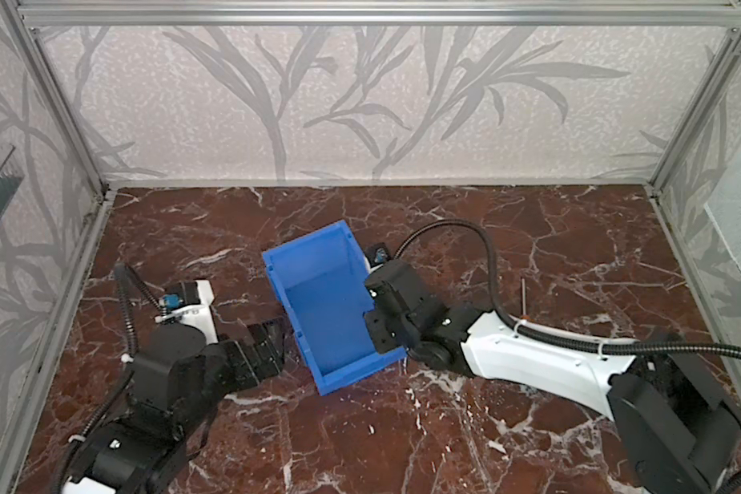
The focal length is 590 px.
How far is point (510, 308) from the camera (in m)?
1.048
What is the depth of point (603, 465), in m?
0.873
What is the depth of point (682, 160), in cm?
119.1
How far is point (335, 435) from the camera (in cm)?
90.2
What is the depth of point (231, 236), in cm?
115.1
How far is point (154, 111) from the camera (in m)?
1.136
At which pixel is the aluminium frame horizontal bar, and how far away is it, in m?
(697, 13), 0.956 m
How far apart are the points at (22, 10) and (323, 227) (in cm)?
59.6
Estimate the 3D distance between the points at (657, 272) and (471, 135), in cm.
43.6
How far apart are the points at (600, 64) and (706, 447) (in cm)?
77.7
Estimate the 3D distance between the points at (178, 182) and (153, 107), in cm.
20.3
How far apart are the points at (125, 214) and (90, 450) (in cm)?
72.1
